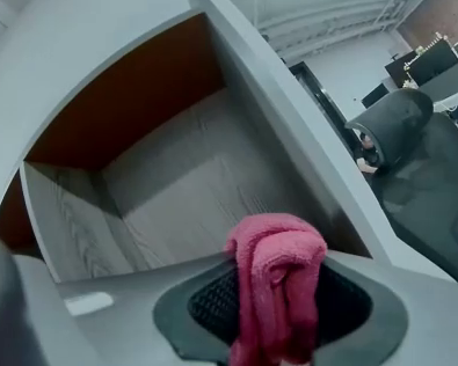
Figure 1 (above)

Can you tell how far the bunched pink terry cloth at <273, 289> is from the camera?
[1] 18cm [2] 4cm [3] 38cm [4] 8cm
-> 4
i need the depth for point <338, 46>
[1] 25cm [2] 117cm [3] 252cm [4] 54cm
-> 3
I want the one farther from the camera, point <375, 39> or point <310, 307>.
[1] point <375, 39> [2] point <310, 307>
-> 1
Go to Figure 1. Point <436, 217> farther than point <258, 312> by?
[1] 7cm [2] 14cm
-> 2
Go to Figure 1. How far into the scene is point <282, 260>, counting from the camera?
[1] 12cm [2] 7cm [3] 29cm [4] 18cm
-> 2
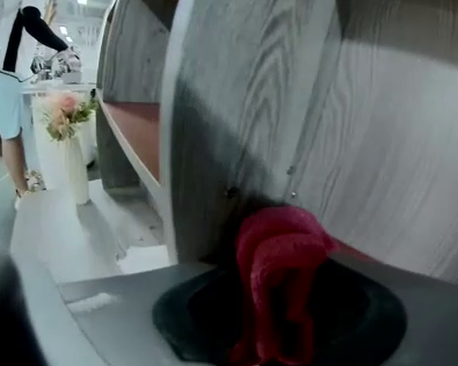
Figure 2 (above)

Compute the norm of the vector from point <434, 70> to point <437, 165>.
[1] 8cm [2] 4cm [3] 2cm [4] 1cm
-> 1
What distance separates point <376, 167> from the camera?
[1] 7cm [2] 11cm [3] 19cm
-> 2
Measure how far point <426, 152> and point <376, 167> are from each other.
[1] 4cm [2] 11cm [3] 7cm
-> 1
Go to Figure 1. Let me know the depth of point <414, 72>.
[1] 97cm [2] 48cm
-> 1
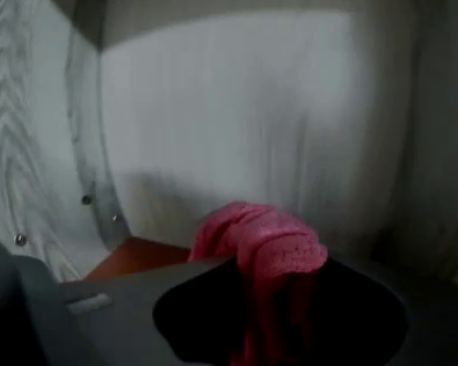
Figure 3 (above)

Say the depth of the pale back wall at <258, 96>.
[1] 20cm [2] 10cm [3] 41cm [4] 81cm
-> 2
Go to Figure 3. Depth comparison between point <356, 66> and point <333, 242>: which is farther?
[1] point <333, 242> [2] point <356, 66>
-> 1
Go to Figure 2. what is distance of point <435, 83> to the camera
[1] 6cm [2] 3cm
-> 1
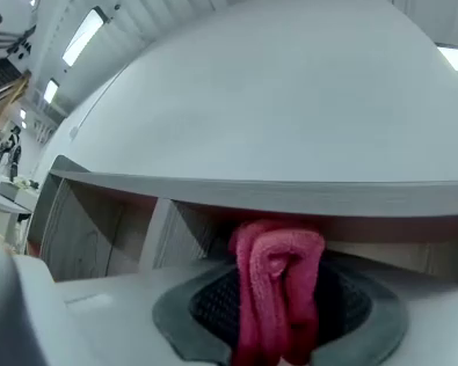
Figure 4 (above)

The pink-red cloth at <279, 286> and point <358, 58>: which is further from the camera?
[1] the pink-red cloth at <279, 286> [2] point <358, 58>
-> 2
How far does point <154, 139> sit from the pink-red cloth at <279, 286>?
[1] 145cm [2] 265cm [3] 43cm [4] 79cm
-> 3
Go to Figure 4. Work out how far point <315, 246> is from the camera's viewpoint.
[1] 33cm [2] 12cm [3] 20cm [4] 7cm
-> 4
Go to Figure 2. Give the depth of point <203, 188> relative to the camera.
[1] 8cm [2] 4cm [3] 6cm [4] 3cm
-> 1
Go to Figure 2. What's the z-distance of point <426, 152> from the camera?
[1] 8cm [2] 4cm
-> 1
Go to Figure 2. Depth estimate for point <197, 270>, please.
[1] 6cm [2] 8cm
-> 2
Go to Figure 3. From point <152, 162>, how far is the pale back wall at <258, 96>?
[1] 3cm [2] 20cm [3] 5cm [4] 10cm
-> 4
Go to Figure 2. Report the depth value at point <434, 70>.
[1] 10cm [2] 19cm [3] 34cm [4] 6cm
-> 4
